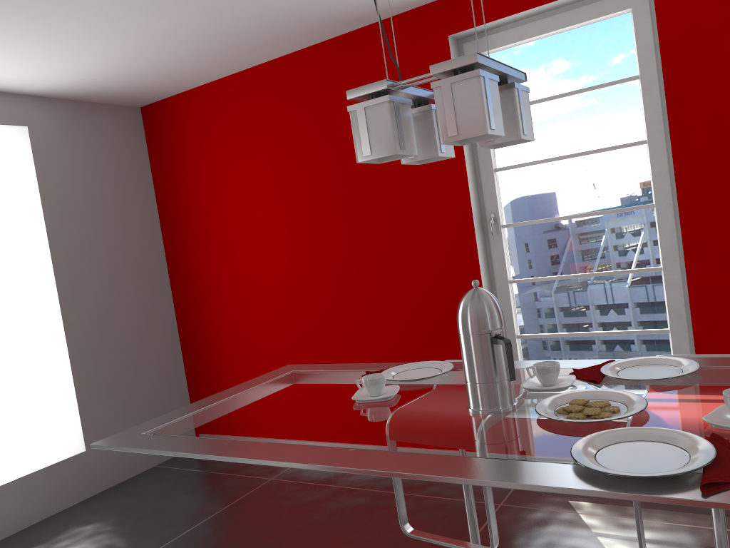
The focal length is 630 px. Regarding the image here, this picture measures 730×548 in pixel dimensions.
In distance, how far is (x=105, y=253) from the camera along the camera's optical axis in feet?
14.3

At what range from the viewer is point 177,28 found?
3.23 metres

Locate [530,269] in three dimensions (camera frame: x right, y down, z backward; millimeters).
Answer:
(901, -25, -3437)

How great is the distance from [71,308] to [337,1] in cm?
256

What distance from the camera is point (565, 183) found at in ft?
10.8

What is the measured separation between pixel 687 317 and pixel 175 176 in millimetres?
3461

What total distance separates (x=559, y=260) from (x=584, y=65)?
3.25 feet

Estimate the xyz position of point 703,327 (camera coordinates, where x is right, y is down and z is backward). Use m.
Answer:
(1.56, 0.25, -2.91)

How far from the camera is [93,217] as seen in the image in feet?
14.1

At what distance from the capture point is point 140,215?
15.2ft

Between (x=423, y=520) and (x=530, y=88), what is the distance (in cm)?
226

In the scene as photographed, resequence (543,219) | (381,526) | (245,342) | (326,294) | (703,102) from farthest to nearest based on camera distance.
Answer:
(245,342) > (326,294) > (543,219) > (381,526) > (703,102)

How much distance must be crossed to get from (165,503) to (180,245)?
1825 millimetres

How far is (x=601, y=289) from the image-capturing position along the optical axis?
3.25m

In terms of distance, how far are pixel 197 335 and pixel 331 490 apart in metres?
1.72

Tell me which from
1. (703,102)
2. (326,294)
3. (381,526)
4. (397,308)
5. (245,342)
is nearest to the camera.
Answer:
(703,102)

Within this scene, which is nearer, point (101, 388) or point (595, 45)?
point (595, 45)

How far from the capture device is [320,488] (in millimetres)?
3679

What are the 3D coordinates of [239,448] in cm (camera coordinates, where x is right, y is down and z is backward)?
(-27, 38, -138)

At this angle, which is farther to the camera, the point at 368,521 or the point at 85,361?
the point at 85,361

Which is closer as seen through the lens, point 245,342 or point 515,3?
point 515,3

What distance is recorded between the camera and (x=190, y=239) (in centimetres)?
462

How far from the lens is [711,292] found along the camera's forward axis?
288 centimetres
